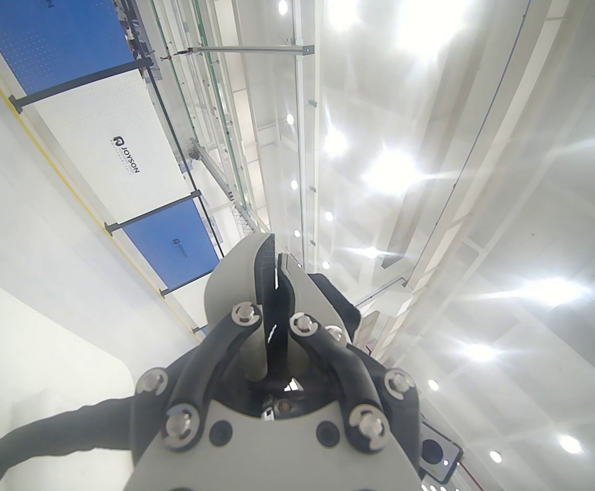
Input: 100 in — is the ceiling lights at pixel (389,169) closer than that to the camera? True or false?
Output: false
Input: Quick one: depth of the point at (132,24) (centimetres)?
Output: 433.5 cm
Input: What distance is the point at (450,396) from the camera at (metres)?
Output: 5.763 m
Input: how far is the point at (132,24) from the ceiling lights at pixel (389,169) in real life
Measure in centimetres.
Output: 537.9 cm
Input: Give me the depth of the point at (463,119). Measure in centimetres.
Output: 326.5 cm
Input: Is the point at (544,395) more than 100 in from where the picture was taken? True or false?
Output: true
